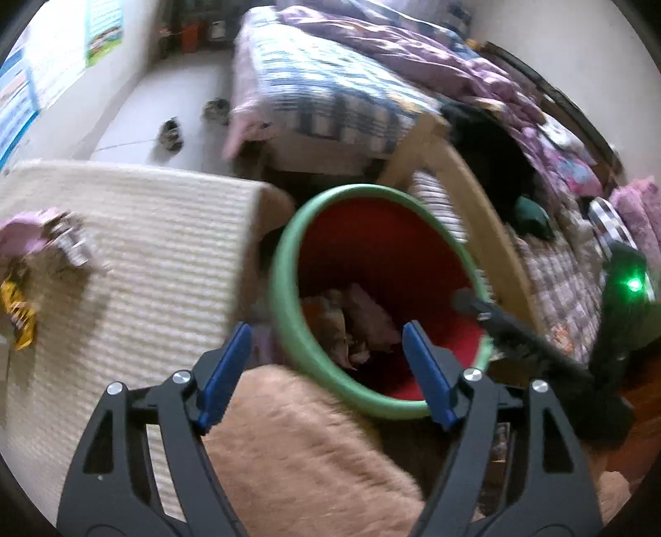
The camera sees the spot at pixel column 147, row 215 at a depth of 21.7 cm.
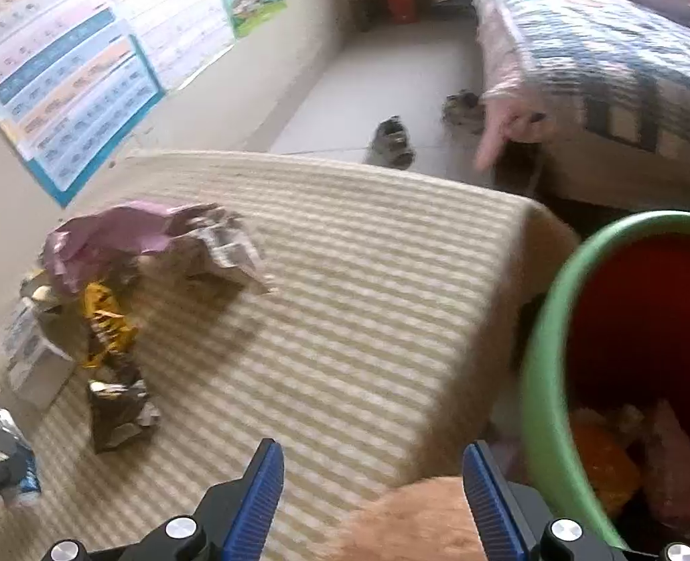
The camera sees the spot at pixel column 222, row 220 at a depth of 28.7 cm.
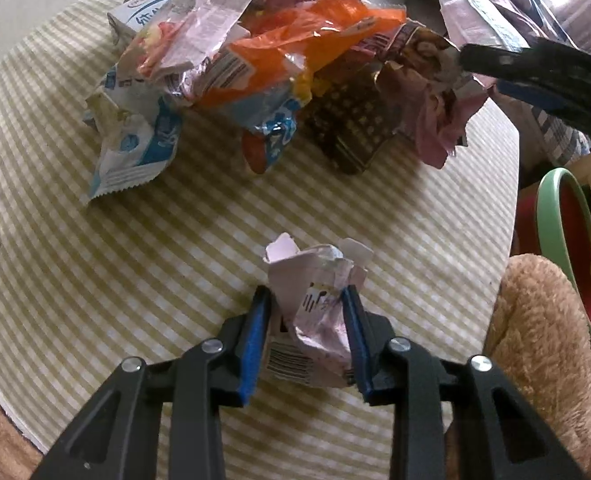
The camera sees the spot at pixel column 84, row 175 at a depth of 12.3 cm.
